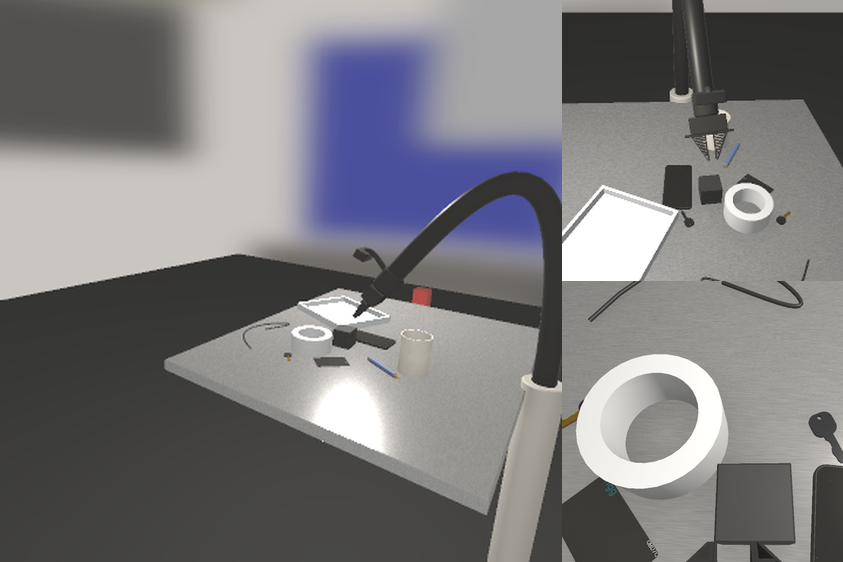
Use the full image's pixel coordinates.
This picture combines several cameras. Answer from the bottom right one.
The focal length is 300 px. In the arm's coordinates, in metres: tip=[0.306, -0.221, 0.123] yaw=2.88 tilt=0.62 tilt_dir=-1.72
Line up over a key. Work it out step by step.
Key: at (827, 432)
Going straight down, the gripper lands at: (743, 552)
Offset right in the picture ≈ 0.075 m
Offset up in the picture ≈ 0.097 m
Picture right, in the arm's axes = (cos(yaw), sin(yaw)) = (cos(2.88), sin(2.88)) = (-0.966, 0.259)
Picture up, in the arm's axes = (-sin(yaw), cos(yaw)) = (-0.259, -0.966)
Move = offset right * picture right + offset up * picture up = 0.075 * (-0.966, 0.259) + 0.097 * (-0.259, -0.966) = (-0.098, -0.074) m
Target = tip + move = (0.306, -0.221) + (-0.098, -0.074) = (0.208, -0.295) m
Length of the move = sqrt((-0.098)^2 + (-0.074)^2) = 0.123 m
Lined up before the move (within 0.02 m)? 0.123 >= 0.02, so no
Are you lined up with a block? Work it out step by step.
Block: at (754, 504)
Going straight down, the gripper lands at: (743, 552)
Offset right in the picture ≈ 0.010 m
Offset up in the picture ≈ 0.030 m
Picture right, in the arm's axes = (cos(yaw), sin(yaw)) = (cos(2.88), sin(2.88)) = (-0.966, 0.259)
Picture up, in the arm's axes = (-sin(yaw), cos(yaw)) = (-0.259, -0.966)
Move = offset right * picture right + offset up * picture up = 0.010 * (-0.966, 0.259) + 0.030 * (-0.259, -0.966) = (-0.017, -0.026) m
Target = tip + move = (0.306, -0.221) + (-0.017, -0.026) = (0.289, -0.247) m
Length of the move = sqrt((-0.017)^2 + (-0.026)^2) = 0.031 m
Lined up (within 0.02 m)? 0.031 >= 0.02, so no
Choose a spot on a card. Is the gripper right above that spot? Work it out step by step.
Card: at (602, 526)
Going straight down, the gripper lands at: (743, 552)
Offset right in the picture ≈ -0.115 m
Offset up in the picture ≈ 0.020 m
Picture right, in the arm's axes = (cos(yaw), sin(yaw)) = (cos(2.88), sin(2.88)) = (-0.966, 0.259)
Picture up, in the arm's axes = (-sin(yaw), cos(yaw)) = (-0.259, -0.966)
Move = offset right * picture right + offset up * picture up = -0.115 * (-0.966, 0.259) + 0.020 * (-0.259, -0.966) = (0.106, -0.049) m
Target = tip + move = (0.306, -0.221) + (0.106, -0.049) = (0.412, -0.270) m
Length of the move = sqrt(0.106^2 + (-0.049)^2) = 0.117 m
Lined up (within 0.02 m)? 0.117 >= 0.02, so no
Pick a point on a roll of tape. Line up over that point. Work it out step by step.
Roll of tape: at (630, 399)
Going straight down, the gripper lands at: (743, 552)
Offset right in the picture ≈ -0.097 m
Offset up in the picture ≈ 0.124 m
Picture right, in the arm's axes = (cos(yaw), sin(yaw)) = (cos(2.88), sin(2.88)) = (-0.966, 0.259)
Picture up, in the arm's axes = (-sin(yaw), cos(yaw)) = (-0.259, -0.966)
Move = offset right * picture right + offset up * picture up = -0.097 * (-0.966, 0.259) + 0.124 * (-0.259, -0.966) = (0.062, -0.145) m
Target = tip + move = (0.306, -0.221) + (0.062, -0.145) = (0.368, -0.366) m
Length of the move = sqrt(0.062^2 + (-0.145)^2) = 0.158 m
Lined up before the move (within 0.02 m)? 0.158 >= 0.02, so no
